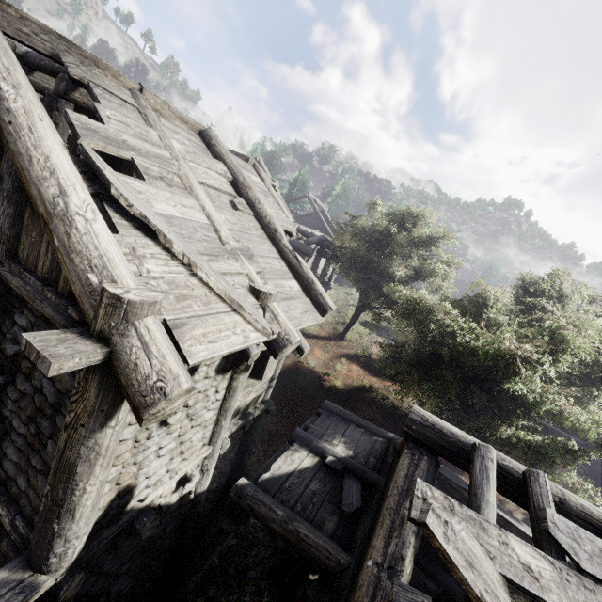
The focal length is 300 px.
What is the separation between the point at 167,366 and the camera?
288 cm

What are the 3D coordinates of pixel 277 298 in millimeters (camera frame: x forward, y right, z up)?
(5879, -450, 46)

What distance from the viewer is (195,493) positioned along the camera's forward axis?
20.0 ft

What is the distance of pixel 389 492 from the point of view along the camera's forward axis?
3.70 meters

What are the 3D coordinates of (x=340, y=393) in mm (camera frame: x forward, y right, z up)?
(15578, 2069, -4795)

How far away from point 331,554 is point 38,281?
5807 mm

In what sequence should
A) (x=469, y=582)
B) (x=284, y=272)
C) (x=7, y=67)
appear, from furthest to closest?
(x=284, y=272) > (x=7, y=67) > (x=469, y=582)

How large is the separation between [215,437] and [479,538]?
4.48 meters

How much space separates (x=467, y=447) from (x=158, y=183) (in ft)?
20.0

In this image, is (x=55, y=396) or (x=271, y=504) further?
(x=271, y=504)

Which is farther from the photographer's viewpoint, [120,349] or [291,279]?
[291,279]

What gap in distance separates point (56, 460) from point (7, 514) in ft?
5.46

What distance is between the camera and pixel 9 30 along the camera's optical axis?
15.2ft

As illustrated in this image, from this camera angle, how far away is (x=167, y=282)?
12.5 ft

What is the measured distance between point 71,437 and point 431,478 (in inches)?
164

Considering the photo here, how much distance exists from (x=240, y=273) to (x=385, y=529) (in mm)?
4086

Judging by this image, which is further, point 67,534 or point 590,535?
point 67,534

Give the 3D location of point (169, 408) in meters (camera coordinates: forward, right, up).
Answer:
(2.98, -1.30, -1.07)

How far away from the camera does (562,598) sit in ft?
8.30

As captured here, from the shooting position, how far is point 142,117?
612cm

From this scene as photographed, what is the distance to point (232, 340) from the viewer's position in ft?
13.4

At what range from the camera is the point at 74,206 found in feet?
10.9

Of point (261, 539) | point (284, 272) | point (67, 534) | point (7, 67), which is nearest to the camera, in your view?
point (67, 534)
